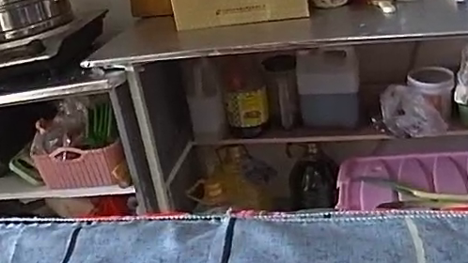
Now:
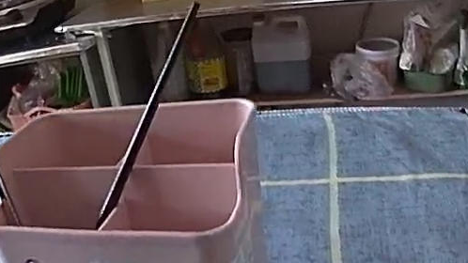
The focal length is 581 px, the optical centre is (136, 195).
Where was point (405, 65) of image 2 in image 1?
[461, 98]
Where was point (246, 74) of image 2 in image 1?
[289, 106]
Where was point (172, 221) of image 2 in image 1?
out of view
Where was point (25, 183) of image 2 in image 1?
out of view
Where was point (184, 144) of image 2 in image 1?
out of view
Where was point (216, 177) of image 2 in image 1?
out of view
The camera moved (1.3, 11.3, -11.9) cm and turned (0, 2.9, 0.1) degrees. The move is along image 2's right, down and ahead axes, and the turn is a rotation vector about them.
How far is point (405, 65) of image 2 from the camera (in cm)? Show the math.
Same point in image 1: (461, 98)
Lens distortion: too large to triangulate
Depth by eye: about 142.9 cm
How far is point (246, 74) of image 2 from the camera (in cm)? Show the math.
Same point in image 1: (289, 106)
Lens distortion: too large to triangulate
Depth by eye: about 161.5 cm
